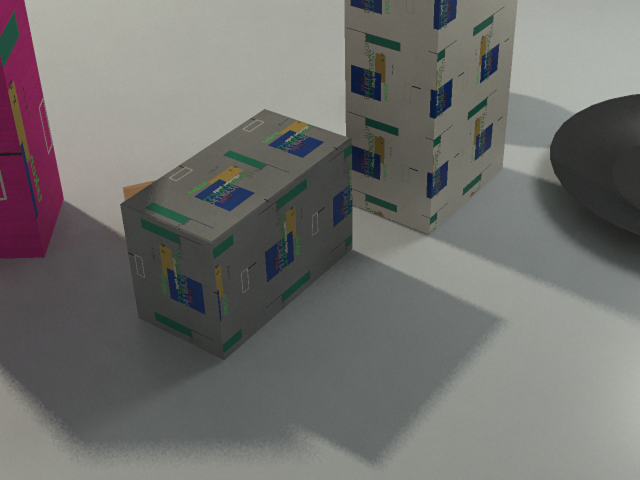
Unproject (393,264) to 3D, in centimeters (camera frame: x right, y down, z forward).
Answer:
(4.3, 1.4, 62.6)

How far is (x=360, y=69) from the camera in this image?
616 millimetres

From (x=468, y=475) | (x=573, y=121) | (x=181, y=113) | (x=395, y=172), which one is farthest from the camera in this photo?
(x=181, y=113)

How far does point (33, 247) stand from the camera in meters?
0.634

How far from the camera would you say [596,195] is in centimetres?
65.7

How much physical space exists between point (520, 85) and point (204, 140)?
244 mm

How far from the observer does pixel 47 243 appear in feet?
2.120

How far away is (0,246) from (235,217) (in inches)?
7.10

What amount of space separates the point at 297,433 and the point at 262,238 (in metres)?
0.103

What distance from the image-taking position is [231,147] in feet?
1.929

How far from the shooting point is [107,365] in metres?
0.561

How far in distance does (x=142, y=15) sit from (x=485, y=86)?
0.394m

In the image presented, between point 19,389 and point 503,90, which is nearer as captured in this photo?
point 19,389

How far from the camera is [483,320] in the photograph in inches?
22.94

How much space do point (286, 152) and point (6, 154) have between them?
158 millimetres

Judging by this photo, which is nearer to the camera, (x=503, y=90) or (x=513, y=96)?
(x=503, y=90)

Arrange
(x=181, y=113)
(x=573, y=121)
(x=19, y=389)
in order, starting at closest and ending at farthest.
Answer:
(x=19, y=389), (x=573, y=121), (x=181, y=113)

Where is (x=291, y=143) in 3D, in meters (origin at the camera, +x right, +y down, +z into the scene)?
(-0.016, -0.054, 0.590)

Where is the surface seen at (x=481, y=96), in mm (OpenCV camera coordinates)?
(98, -87, 642)

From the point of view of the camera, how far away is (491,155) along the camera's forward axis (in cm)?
68.5

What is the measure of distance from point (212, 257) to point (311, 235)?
8.7 centimetres

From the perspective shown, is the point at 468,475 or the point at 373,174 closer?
the point at 468,475

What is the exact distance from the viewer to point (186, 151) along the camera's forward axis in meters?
0.736
